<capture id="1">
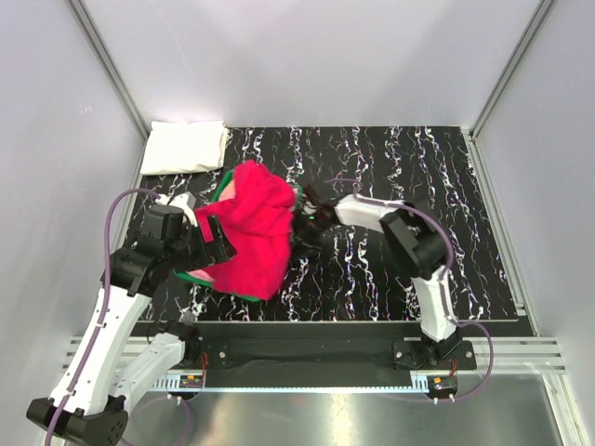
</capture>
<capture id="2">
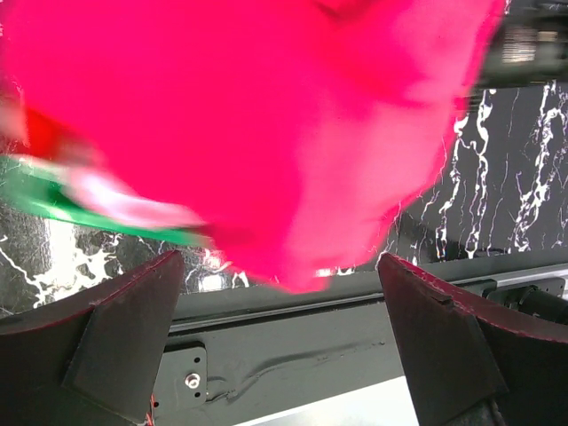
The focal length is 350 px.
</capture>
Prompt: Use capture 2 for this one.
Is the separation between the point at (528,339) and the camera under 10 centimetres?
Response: yes

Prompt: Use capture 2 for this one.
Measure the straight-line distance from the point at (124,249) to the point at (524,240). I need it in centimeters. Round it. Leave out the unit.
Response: 56

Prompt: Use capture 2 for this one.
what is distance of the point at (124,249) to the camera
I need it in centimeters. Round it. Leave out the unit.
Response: 30

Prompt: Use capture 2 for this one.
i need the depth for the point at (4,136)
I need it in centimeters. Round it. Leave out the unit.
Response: 25

